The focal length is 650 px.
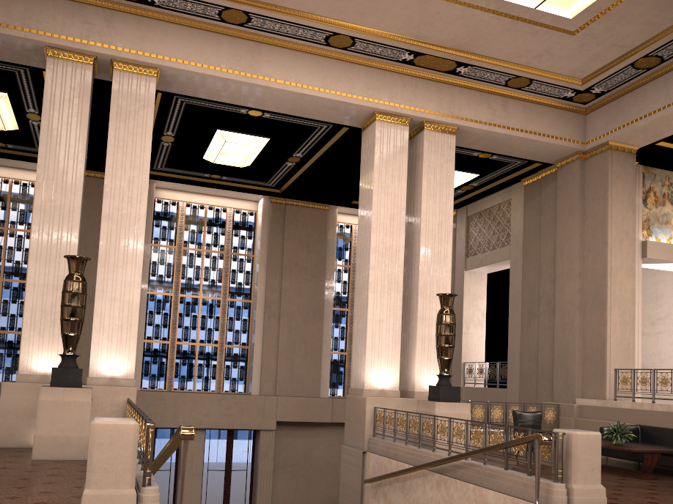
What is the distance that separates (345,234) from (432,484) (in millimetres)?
11911

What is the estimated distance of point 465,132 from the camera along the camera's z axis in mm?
13497

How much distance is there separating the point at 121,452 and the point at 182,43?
26.6 ft

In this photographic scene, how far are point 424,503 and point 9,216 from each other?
13302 mm

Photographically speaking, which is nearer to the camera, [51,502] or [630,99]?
[51,502]

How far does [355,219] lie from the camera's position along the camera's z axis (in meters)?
20.2

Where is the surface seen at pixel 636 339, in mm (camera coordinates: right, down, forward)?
(6543, 1915, 14077)

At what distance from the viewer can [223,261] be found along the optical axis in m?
18.6

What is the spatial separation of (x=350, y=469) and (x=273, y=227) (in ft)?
28.9

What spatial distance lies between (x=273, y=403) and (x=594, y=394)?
8.36m

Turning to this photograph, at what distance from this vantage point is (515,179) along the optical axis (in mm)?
16368

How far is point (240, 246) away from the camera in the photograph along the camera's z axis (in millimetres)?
18854

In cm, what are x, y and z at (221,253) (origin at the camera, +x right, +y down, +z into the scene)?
(-330, 4, 1862)

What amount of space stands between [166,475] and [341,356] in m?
6.10

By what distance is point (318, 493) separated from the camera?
18040 mm

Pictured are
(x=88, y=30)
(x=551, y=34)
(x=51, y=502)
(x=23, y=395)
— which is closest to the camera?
(x=51, y=502)

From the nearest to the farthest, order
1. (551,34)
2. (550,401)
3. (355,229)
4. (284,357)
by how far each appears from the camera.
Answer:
(551,34) < (550,401) < (284,357) < (355,229)

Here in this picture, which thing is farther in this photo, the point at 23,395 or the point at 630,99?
the point at 630,99

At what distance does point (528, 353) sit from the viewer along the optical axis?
15.1 meters

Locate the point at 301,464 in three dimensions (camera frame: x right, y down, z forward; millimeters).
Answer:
(-999, 6084, 18022)

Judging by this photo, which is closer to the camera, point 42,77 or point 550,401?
point 42,77

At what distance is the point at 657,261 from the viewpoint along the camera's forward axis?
14.7m

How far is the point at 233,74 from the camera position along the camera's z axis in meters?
11.6
